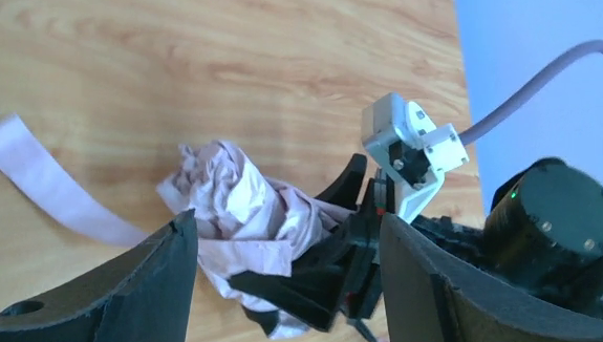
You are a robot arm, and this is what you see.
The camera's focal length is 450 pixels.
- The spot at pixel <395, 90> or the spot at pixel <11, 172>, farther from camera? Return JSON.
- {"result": "spot at pixel <395, 90>"}
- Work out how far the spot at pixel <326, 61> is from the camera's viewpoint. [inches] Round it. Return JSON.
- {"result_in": 21}
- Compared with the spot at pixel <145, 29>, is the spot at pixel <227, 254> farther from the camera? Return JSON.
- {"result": false}
